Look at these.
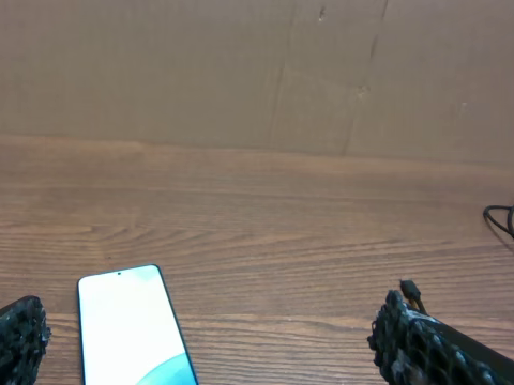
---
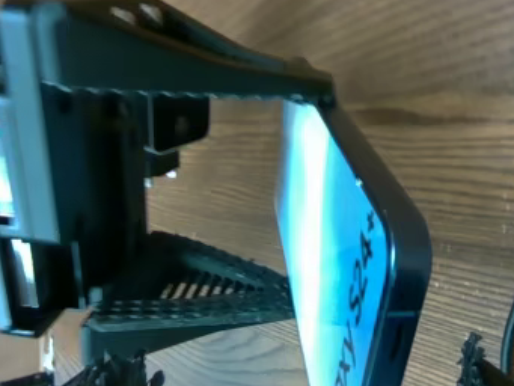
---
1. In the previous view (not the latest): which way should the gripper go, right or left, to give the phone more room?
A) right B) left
A
